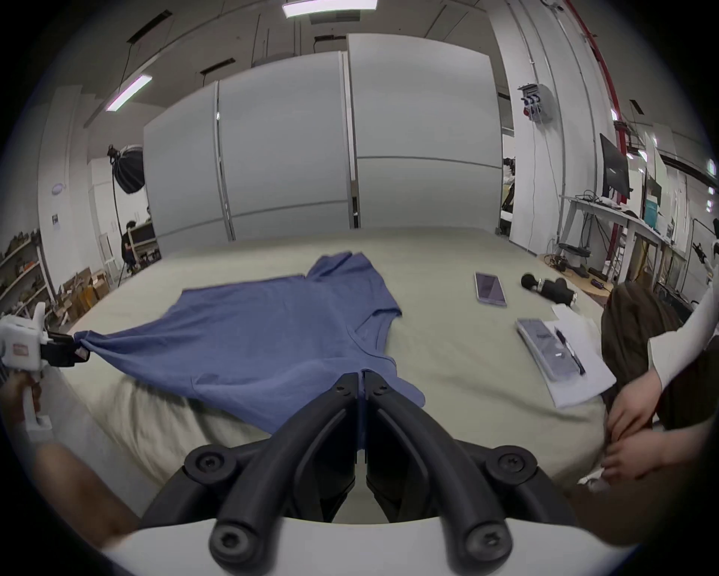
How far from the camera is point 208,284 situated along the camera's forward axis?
0.595m

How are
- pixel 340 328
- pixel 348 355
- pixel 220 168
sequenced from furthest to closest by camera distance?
pixel 220 168, pixel 340 328, pixel 348 355

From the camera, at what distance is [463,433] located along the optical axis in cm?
20.0

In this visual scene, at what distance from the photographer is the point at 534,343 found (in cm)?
28.7

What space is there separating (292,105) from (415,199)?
3.729ft

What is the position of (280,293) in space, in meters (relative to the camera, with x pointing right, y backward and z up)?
(-0.190, -0.491, -0.012)

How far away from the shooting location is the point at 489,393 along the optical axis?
24.2 centimetres

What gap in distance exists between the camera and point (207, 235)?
148.8 centimetres

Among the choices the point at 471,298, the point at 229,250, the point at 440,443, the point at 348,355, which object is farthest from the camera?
the point at 229,250

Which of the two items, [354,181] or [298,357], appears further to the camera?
[354,181]

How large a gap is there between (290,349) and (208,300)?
318 mm

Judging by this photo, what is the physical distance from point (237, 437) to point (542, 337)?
1.695ft

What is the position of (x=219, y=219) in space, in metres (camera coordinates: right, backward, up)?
(-1.133, -1.437, 0.558)

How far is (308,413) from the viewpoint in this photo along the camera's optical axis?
72 millimetres

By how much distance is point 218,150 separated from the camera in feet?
3.866

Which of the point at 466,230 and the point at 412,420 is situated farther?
the point at 466,230

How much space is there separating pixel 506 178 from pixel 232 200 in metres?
3.556

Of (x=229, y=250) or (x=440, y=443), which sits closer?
(x=440, y=443)

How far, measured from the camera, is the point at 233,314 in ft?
1.371

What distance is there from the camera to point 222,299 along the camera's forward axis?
0.480 meters

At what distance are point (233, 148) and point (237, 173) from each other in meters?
0.209

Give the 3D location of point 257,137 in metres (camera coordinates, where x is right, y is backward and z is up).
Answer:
(-0.738, -1.178, 1.099)

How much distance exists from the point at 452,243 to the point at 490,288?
391mm
